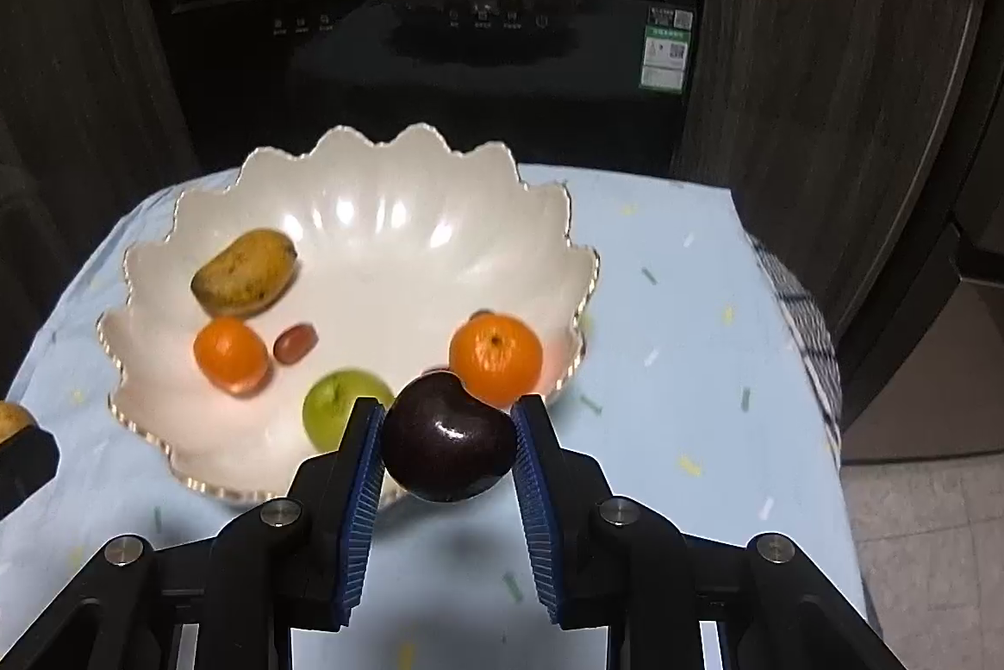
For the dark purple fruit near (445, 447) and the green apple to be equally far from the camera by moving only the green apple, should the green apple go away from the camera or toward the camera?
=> toward the camera
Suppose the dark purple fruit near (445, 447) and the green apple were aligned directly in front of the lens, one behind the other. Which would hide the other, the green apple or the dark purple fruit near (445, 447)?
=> the dark purple fruit
